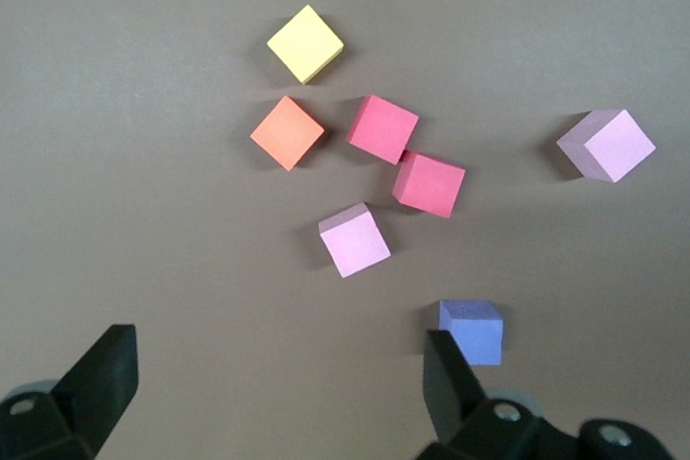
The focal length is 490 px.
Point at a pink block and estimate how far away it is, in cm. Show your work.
Location: (381, 127)
Edges: (356, 116), (407, 140)
Size in pixels = sqrt((407 - 356)**2 + (140 - 116)**2) = 56 px
True size ~ 6.4 cm
Distance from the camera = focal length * true size / size in pixels = 490 * 6.4 / 56 = 56.0 cm
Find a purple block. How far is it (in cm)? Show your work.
Location: (351, 235)
Edges: (330, 251), (377, 228)
Size in pixels = sqrt((377 - 330)**2 + (251 - 228)**2) = 52 px
True size ~ 6.1 cm
Distance from the camera = focal length * true size / size in pixels = 490 * 6.1 / 52 = 57.5 cm
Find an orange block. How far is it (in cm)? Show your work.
Location: (286, 132)
Edges: (269, 153), (305, 112)
Size in pixels = sqrt((305 - 269)**2 + (153 - 112)**2) = 55 px
True size ~ 6.1 cm
Distance from the camera = focal length * true size / size in pixels = 490 * 6.1 / 55 = 54.3 cm
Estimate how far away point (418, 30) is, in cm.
59.6
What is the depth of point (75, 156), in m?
0.615
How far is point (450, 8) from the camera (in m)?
0.593
